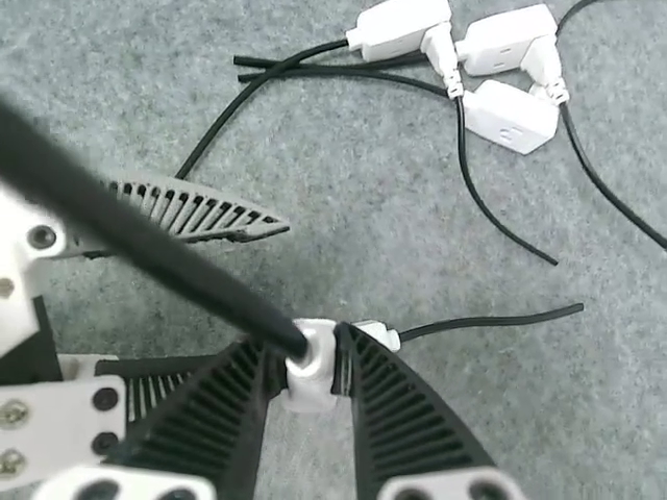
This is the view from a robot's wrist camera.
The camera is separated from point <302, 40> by 265 mm.
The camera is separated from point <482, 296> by 281 mm.
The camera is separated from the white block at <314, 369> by 115 mm.
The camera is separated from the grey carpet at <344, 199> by 267 mm.
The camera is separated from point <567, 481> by 289 mm.
